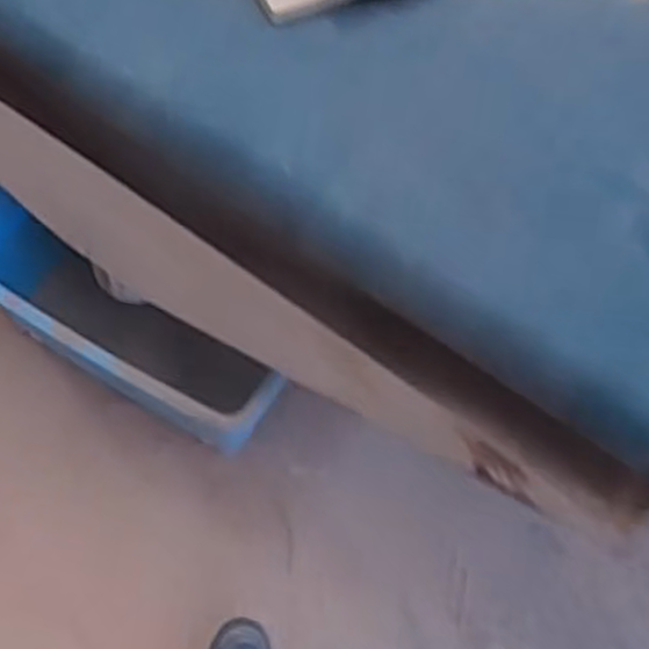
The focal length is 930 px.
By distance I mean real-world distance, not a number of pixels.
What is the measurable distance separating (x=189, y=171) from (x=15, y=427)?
750mm

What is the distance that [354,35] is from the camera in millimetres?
933

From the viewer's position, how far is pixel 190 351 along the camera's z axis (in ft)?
4.707

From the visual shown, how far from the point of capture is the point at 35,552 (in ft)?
4.700

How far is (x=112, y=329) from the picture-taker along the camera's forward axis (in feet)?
4.631

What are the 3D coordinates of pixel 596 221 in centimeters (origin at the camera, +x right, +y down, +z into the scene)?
(24.8, -9.9, 87.4)

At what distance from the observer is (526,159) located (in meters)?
0.899

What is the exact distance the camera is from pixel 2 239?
4.323 feet

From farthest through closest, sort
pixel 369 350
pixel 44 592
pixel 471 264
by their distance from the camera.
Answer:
pixel 44 592, pixel 369 350, pixel 471 264

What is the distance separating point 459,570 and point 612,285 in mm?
726

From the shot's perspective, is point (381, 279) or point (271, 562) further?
point (271, 562)

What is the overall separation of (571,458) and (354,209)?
30.1 cm

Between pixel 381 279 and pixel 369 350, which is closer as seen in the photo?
pixel 381 279

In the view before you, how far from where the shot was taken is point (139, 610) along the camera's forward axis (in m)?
1.418

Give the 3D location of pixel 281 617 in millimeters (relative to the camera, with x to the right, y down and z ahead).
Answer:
(-67, 414, 1418)

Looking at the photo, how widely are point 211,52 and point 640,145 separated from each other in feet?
1.413

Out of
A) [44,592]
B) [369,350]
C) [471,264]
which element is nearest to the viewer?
[471,264]

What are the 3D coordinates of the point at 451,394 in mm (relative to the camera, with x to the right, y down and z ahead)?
(120, 63, 932)

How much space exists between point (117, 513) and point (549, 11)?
970 millimetres

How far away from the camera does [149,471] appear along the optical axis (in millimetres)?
1477

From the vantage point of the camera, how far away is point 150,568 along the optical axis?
143.7 cm

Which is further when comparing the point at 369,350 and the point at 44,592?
the point at 44,592

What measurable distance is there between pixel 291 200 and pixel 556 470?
0.352m
